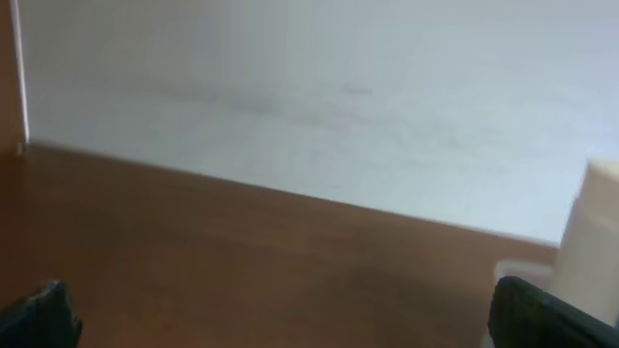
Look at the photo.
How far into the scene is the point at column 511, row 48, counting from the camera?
Around 536 millimeters
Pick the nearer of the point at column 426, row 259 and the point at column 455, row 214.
The point at column 426, row 259
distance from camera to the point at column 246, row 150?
Around 646 millimeters
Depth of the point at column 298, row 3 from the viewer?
Around 551 millimeters
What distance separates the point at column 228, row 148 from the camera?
Around 649 millimeters
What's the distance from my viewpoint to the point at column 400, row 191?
Around 634 millimeters
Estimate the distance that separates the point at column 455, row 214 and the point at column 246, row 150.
Around 318 millimeters
